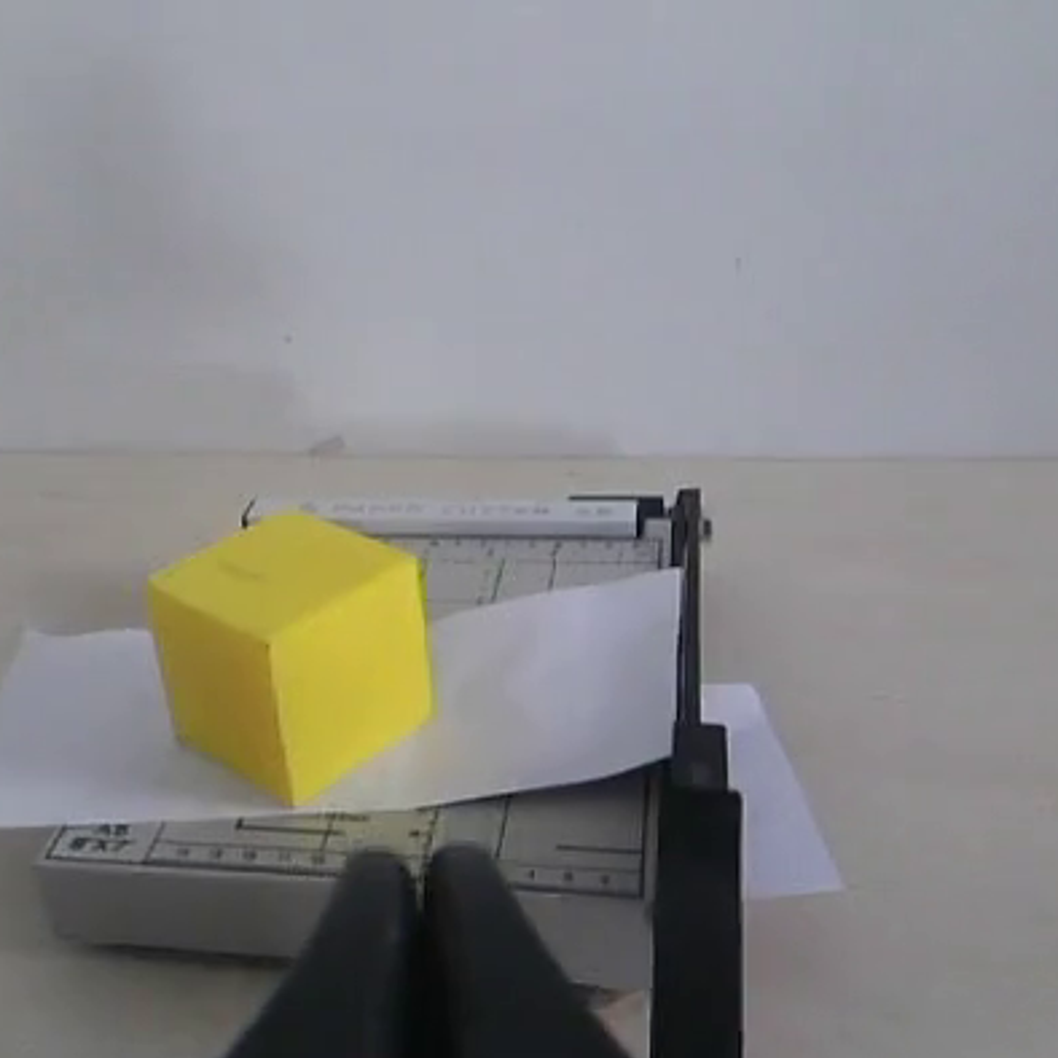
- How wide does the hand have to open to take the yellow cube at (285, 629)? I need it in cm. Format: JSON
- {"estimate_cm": 9.1}
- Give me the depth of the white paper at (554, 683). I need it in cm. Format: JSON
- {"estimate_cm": 43.5}
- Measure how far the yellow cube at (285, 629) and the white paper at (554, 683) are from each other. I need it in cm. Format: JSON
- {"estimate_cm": 10.5}
